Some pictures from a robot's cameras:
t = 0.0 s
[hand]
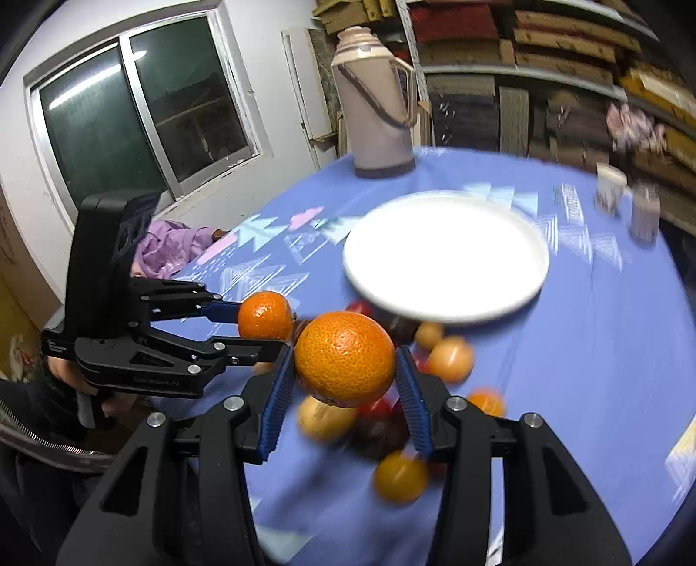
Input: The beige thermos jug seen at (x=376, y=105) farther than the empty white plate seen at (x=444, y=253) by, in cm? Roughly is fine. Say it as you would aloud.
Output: Thirteen centimetres
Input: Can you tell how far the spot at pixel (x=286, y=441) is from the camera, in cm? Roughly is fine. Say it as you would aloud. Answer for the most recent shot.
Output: Twenty centimetres
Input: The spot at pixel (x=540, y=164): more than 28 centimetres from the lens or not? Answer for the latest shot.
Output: Yes
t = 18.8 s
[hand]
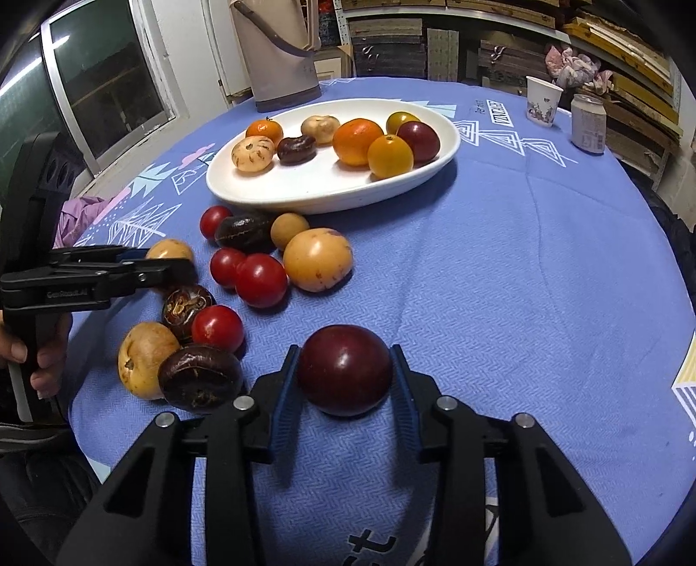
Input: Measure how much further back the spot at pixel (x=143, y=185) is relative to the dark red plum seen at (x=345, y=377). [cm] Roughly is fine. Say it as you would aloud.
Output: Twenty-six centimetres
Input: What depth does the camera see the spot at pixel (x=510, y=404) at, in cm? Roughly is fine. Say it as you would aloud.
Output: Ten centimetres
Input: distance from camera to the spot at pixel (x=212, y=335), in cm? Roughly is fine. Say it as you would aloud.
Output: Twelve centimetres
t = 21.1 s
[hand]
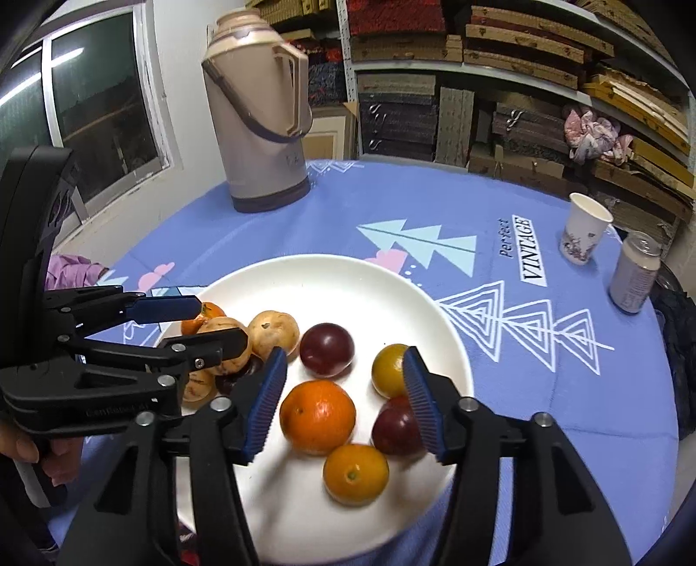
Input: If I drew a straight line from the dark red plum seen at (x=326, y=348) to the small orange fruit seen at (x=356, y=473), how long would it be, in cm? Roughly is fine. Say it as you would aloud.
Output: Eight centimetres
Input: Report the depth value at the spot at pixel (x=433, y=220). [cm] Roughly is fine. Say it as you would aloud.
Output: Thirty-six centimetres
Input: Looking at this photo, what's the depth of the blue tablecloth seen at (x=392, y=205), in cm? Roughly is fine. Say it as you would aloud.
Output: Forty centimetres
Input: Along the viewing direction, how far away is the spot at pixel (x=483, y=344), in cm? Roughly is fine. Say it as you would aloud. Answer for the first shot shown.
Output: Twenty-three centimetres
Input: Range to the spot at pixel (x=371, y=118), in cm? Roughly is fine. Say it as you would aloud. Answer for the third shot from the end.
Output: Fifty centimetres
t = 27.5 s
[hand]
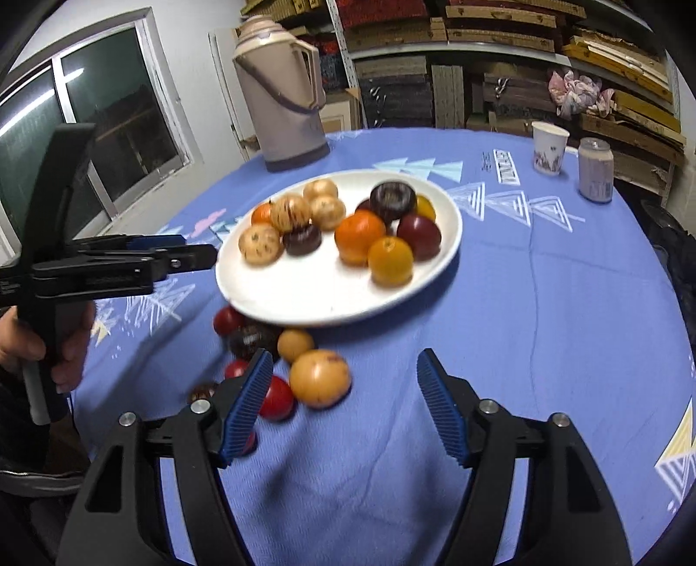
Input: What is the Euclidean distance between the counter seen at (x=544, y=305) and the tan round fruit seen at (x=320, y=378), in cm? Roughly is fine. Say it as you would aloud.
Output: Nineteen centimetres
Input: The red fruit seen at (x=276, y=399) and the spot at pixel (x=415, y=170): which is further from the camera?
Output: The spot at pixel (x=415, y=170)
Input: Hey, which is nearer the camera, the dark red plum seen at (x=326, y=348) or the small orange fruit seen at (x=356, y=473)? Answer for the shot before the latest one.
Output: The small orange fruit
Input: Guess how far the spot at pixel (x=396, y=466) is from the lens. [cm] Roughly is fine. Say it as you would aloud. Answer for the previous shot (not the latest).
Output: Fourteen centimetres
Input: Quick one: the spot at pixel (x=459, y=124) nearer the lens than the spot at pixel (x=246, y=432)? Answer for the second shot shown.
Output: No
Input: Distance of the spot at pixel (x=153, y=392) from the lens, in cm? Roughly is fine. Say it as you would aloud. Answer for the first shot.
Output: Eleven centimetres
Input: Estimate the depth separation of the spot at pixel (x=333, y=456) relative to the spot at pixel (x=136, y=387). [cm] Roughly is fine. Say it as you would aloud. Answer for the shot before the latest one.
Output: Six centimetres
